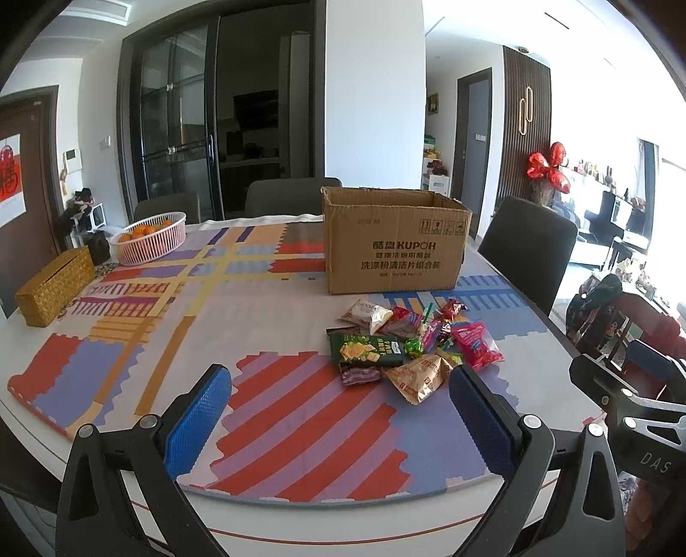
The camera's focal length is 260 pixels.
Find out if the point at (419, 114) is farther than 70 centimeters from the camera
Yep.

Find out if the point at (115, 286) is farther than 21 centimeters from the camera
Yep.

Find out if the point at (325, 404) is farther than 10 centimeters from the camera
Yep.

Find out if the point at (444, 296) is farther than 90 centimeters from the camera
Nope.

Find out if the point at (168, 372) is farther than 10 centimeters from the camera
Yep.

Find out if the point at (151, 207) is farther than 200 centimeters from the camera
Nope.

